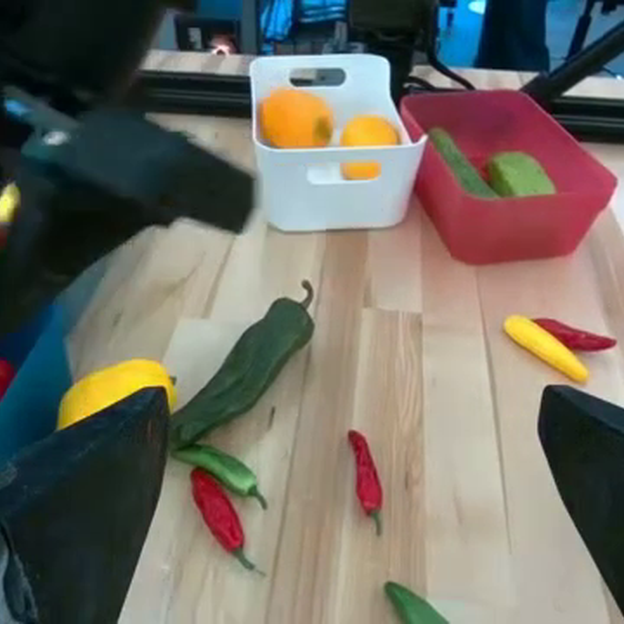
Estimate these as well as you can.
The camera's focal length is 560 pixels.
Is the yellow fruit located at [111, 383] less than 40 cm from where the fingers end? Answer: yes
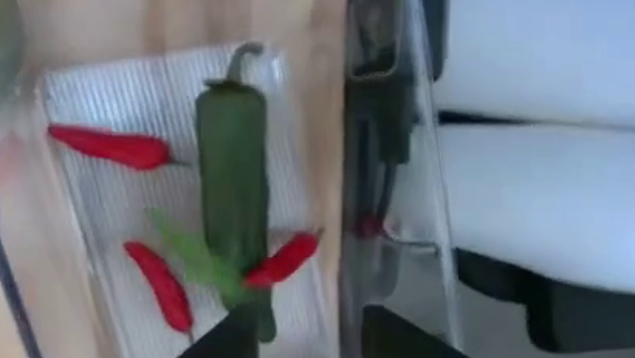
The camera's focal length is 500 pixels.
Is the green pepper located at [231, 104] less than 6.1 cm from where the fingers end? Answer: no
